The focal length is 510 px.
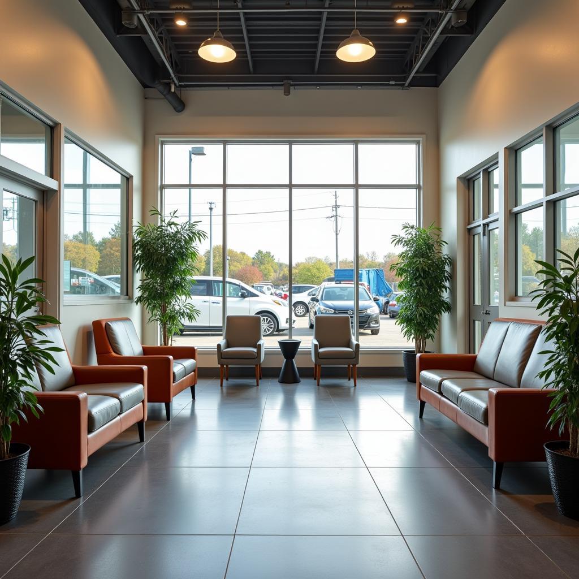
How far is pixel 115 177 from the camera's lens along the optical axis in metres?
6.98

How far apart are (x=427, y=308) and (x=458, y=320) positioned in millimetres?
465

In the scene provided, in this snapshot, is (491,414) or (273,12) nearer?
(491,414)

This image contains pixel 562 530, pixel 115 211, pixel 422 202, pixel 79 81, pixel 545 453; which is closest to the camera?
pixel 562 530

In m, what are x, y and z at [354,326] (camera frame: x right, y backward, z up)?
(1.07, -8.39, -0.61)

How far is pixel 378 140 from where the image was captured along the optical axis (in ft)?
27.1

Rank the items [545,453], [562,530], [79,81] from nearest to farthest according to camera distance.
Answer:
[562,530] < [545,453] < [79,81]

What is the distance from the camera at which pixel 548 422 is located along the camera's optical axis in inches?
125

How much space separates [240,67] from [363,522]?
7066 mm

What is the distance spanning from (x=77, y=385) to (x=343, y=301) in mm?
4842

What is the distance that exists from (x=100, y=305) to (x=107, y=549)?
4.01 metres

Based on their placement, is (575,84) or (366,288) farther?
(366,288)

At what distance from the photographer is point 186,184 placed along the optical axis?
8250mm

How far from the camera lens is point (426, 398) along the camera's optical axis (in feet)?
17.0

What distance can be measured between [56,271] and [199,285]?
3351 millimetres

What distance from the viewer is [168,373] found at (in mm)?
5266

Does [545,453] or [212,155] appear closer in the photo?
[545,453]

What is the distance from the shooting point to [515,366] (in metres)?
4.39

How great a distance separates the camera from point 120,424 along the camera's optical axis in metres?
3.98

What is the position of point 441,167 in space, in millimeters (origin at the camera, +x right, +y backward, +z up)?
(2410, -8055, 1936)

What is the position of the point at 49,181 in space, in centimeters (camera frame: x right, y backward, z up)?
(-229, -486, 103)

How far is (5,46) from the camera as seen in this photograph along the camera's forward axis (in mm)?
3992

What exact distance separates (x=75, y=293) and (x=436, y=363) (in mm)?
3976
